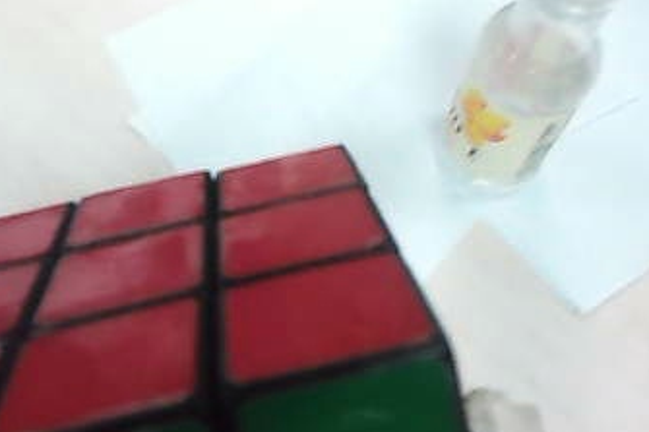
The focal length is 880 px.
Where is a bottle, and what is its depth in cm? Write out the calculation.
Pixel: (524, 86)
Edge pixels: (486, 26), (587, 90)
Span in pixels = √((587 − 486)² + (90 − 26)²) = 120 px
Physical span ≈ 6.1 cm
Depth = focal length × physical span ÷ span in pixels = 880 × 6.1 ÷ 120 = 44.7 cm
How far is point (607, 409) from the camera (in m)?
0.496
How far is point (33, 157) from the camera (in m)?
0.568
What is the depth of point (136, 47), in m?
0.609
